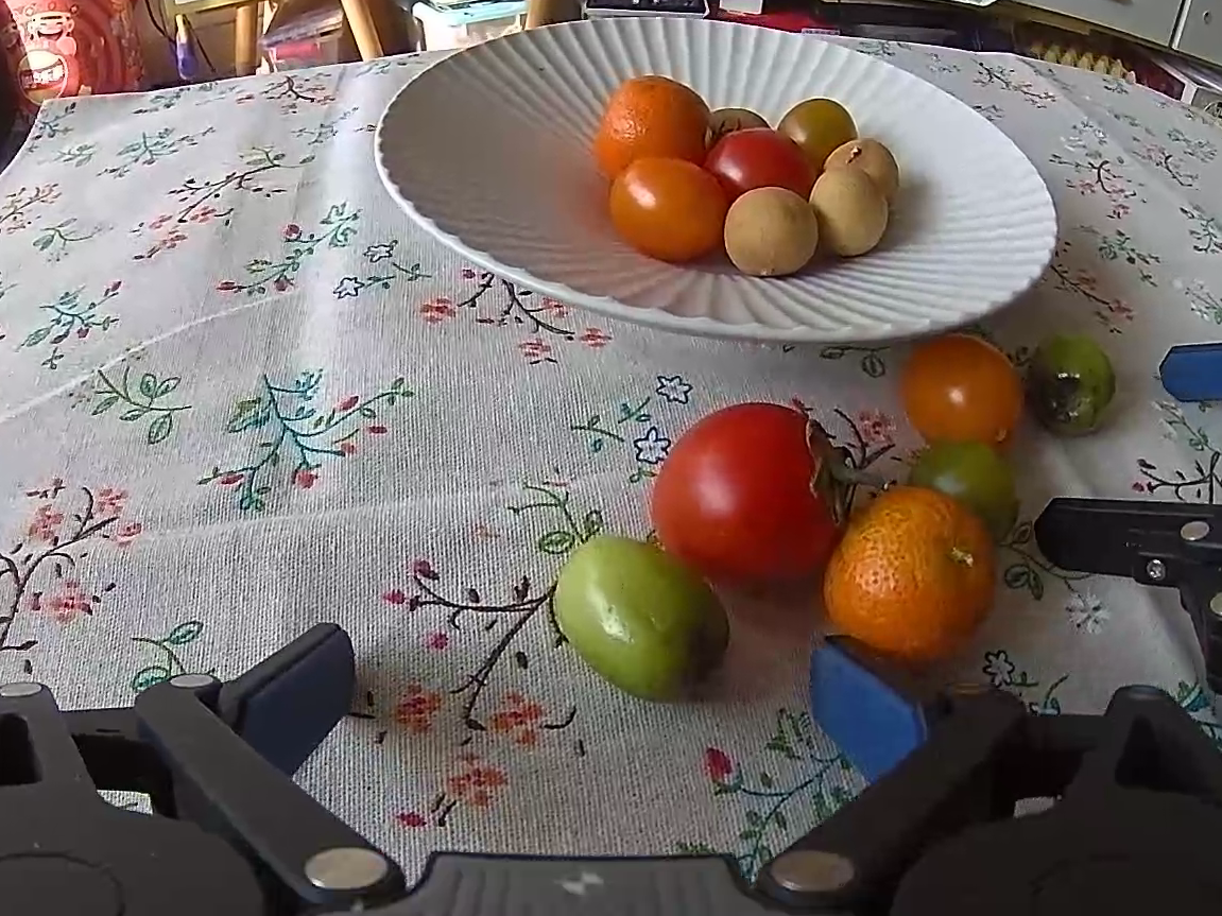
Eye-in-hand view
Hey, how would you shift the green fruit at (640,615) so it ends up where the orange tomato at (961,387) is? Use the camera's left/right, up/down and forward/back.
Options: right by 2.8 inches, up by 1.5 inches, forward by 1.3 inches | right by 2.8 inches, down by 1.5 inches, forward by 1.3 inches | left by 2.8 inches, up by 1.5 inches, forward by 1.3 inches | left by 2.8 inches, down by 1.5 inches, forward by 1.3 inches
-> right by 2.8 inches, up by 1.5 inches, forward by 1.3 inches
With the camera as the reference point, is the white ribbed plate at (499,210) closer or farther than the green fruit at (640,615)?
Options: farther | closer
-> farther
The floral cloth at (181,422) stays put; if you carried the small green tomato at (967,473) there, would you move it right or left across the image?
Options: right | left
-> left
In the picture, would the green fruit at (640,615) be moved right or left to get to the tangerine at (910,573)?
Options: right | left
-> right
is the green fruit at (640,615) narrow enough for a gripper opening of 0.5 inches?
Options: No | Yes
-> No
